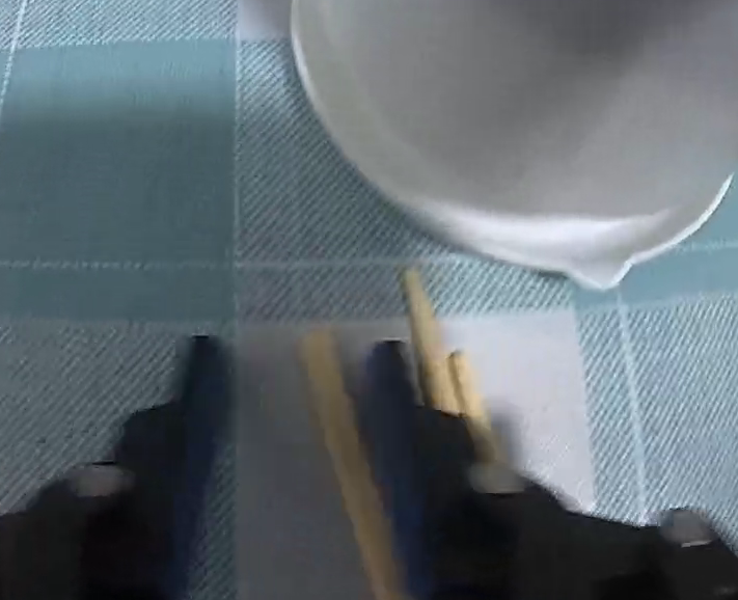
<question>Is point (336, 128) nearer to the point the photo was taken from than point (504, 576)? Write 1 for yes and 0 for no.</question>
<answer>0</answer>
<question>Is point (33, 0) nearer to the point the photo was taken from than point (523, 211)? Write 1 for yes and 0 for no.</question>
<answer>0</answer>
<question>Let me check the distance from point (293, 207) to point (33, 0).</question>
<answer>0.094 m.</answer>
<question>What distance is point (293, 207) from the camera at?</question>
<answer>0.138 m.</answer>
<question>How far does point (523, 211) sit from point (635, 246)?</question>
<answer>0.028 m.</answer>
